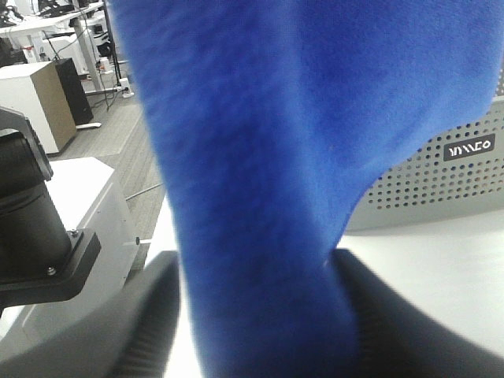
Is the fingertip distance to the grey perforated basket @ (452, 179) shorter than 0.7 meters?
yes
